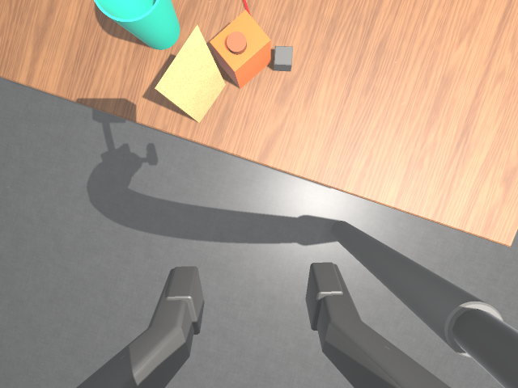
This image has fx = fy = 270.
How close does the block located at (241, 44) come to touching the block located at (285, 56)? 6 millimetres
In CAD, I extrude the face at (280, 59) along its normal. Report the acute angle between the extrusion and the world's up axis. 2 deg
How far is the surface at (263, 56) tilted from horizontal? 90 deg
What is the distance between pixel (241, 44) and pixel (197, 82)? 76 millimetres
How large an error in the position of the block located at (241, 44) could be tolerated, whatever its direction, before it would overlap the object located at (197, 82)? 13 millimetres
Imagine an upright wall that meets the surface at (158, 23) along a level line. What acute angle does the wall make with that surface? 8 deg
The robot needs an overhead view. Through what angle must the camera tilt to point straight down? 4 deg
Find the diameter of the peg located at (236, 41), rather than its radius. 25 millimetres
